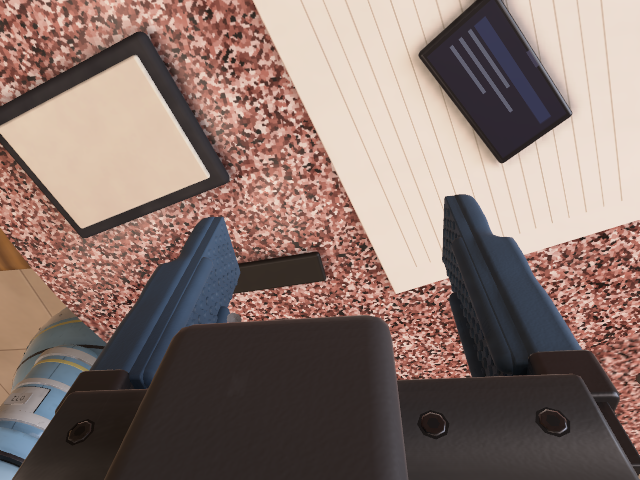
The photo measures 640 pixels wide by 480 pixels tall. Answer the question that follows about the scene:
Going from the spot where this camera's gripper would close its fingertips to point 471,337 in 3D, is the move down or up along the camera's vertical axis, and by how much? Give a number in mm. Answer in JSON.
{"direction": "down", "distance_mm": 30}

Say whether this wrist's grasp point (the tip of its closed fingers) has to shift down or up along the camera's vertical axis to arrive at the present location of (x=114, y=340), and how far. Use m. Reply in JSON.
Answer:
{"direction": "down", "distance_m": 0.027}

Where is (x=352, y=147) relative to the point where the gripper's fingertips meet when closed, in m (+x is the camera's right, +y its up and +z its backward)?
(0.028, 0.093, -0.254)

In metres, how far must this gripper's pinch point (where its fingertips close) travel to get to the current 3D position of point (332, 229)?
0.312

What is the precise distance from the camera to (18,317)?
167.6 cm

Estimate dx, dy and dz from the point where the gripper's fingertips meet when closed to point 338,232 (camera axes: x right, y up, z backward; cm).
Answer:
(1.6, 0.8, -31.4)

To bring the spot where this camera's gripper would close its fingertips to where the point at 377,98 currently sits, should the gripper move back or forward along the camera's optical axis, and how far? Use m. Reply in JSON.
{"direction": "forward", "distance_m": 0.226}

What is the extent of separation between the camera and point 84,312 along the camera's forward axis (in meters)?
0.574

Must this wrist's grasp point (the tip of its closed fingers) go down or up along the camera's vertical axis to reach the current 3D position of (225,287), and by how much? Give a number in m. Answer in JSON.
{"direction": "down", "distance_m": 0.019}

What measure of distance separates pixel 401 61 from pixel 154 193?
0.287m

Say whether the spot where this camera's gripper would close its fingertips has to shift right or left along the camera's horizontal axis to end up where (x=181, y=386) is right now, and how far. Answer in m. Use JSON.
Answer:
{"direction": "left", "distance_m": 0.023}

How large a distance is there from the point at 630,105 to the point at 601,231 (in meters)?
0.140

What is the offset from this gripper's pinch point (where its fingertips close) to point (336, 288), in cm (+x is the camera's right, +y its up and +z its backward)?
(1.6, -6.3, -36.0)

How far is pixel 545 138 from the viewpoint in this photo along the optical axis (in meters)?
0.393

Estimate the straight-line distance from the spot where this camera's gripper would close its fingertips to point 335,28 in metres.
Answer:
0.269

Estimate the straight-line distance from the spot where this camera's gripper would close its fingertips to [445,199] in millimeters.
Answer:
44

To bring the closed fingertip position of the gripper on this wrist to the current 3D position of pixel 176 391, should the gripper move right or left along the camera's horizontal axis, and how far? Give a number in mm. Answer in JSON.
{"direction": "left", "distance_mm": 23}

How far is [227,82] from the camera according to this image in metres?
0.388

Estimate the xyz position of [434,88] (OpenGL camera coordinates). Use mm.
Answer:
(107, 141, -376)

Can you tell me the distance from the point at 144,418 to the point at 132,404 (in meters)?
0.034
